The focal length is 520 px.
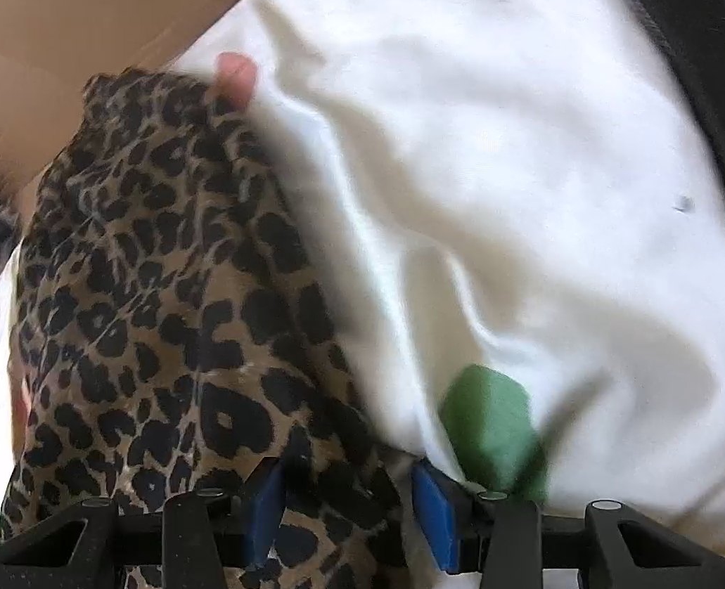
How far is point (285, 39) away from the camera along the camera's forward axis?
8.84 inches

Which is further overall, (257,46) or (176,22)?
(176,22)

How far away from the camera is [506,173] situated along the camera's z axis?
140 mm

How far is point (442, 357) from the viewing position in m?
0.131

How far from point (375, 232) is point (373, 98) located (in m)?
0.067

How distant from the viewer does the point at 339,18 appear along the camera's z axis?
20.3 centimetres

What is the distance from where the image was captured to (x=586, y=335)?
113 millimetres

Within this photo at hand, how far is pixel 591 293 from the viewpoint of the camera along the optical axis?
11.7cm

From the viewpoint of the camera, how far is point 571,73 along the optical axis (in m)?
0.128

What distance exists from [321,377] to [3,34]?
432 mm

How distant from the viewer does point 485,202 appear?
143 millimetres

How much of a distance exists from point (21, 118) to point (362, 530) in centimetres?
57.5

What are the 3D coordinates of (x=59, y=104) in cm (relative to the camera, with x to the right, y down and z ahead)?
(-31.0, -20.5, 44.7)

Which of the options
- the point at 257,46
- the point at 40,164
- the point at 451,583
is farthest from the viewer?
the point at 40,164

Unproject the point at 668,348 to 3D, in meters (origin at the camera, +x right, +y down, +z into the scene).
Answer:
(0.068, 0.011, 0.101)

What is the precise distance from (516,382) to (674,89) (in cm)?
8.5

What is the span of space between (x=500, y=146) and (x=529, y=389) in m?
0.070

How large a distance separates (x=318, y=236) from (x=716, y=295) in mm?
118

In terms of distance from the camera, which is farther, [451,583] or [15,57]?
[15,57]

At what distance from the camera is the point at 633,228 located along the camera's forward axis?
11.1cm

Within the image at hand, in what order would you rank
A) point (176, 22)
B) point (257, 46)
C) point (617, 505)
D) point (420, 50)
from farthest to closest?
point (176, 22)
point (257, 46)
point (420, 50)
point (617, 505)

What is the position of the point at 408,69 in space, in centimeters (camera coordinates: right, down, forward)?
(1.6, -8.0, 17.2)
